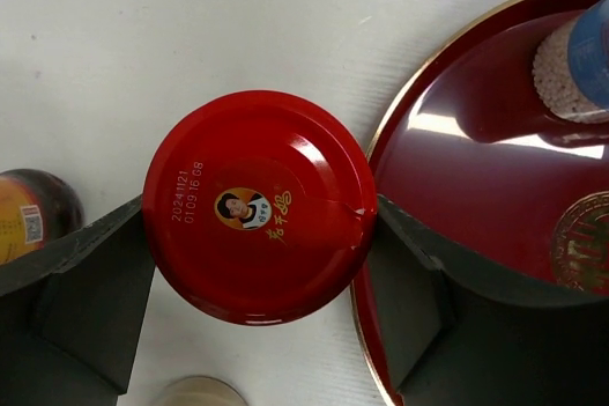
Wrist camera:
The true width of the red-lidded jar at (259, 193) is 0.07 m.
